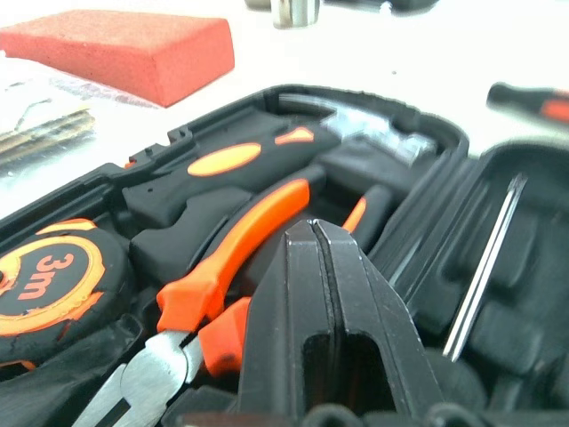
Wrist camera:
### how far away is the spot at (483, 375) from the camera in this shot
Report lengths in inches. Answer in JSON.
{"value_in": 4.1}

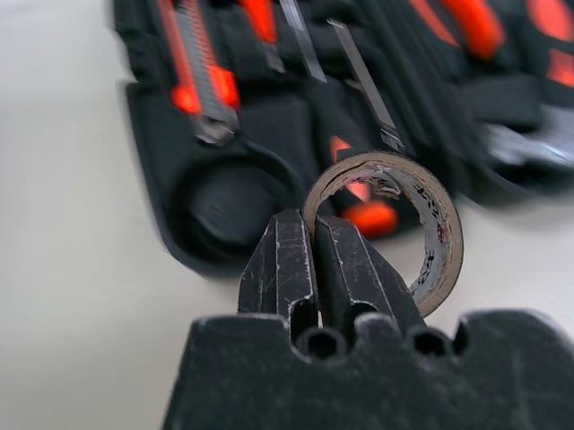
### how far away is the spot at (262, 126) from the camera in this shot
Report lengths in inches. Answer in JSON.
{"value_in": 6.7}

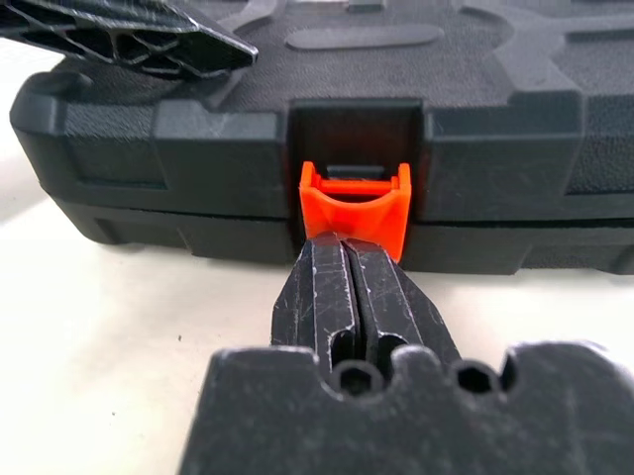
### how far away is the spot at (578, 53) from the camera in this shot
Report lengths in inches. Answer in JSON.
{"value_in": 4.2}

